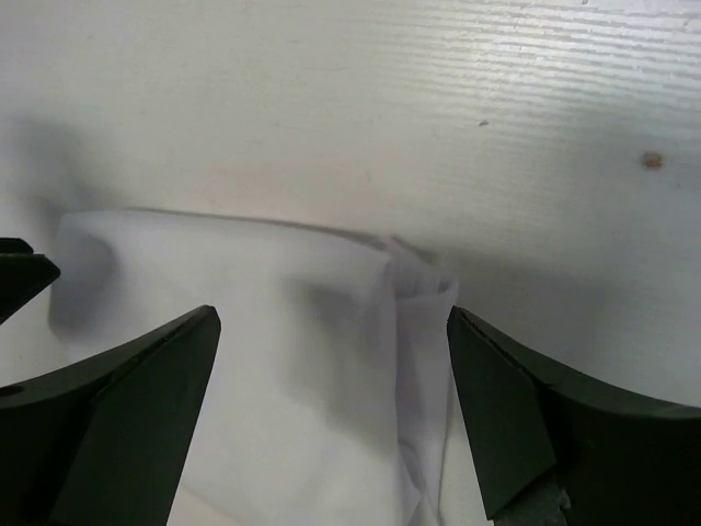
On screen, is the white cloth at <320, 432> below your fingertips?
Yes.
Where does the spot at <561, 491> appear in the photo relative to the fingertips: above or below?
In the photo, the spot at <561, 491> is below the fingertips.
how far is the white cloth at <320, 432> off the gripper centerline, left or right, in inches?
Just about 0.5 in to the left.
